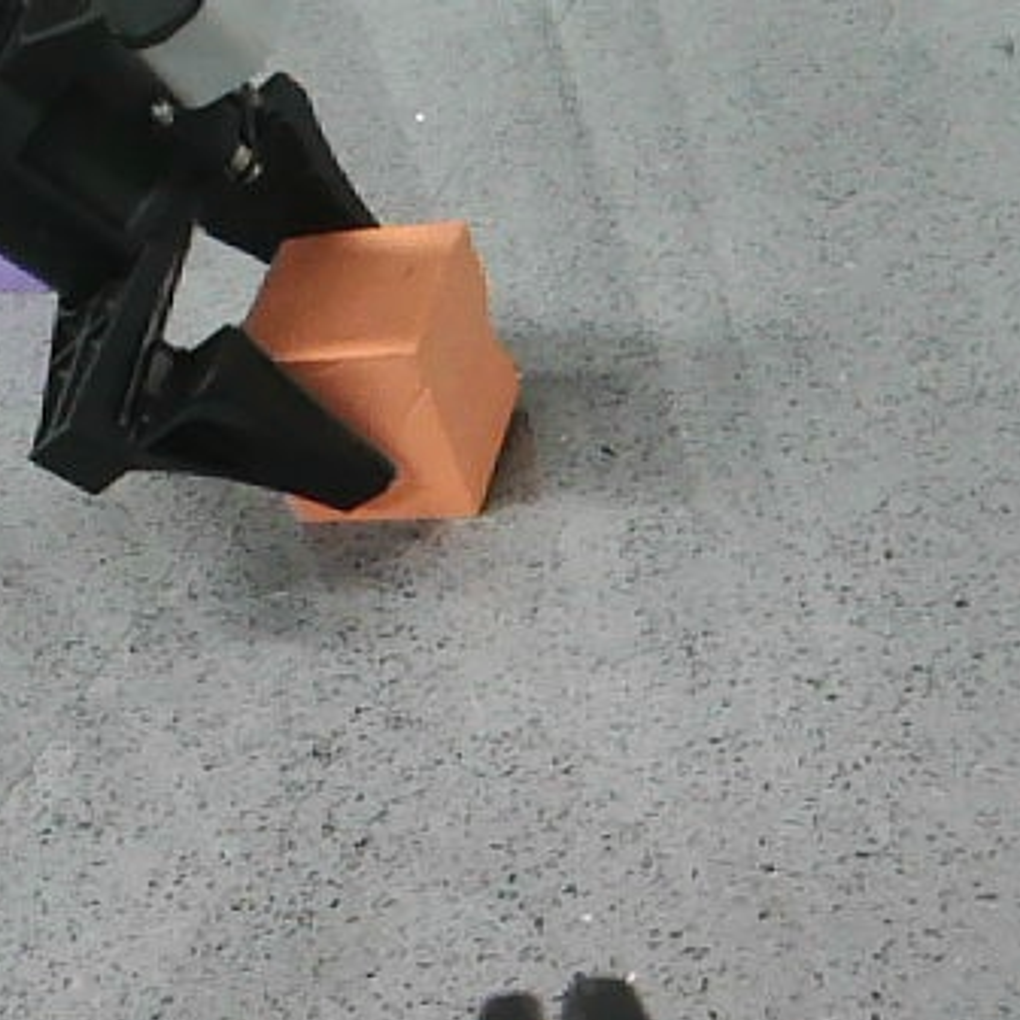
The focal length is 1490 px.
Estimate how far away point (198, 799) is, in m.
0.389
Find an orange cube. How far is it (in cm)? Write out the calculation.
Location: (368, 317)
Endpoints: (351, 231), (425, 516)
Size in pixels = sqrt((425 - 351)^2 + (516 - 231)^2) = 294 px
True size: about 8.7 cm
Distance from the camera = focal length * true size / size in pixels = 1490 * 8.7 / 294 = 44.1 cm
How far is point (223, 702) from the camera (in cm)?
41.3
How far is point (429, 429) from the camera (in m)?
0.424
